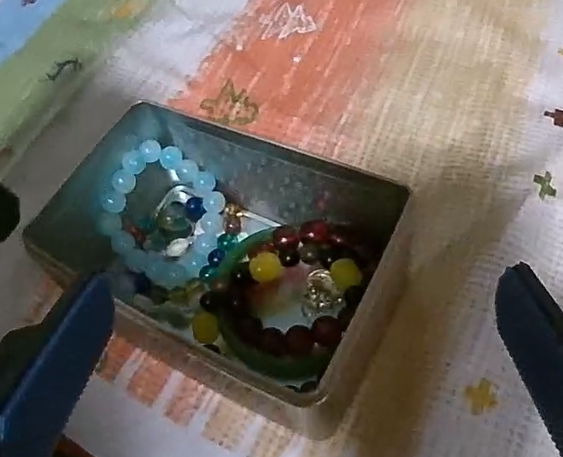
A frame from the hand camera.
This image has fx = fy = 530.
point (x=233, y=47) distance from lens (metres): 0.34
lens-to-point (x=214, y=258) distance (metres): 0.26
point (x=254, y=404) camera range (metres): 0.20
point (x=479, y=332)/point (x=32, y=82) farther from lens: point (x=32, y=82)
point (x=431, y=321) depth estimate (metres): 0.23
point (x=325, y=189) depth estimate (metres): 0.22
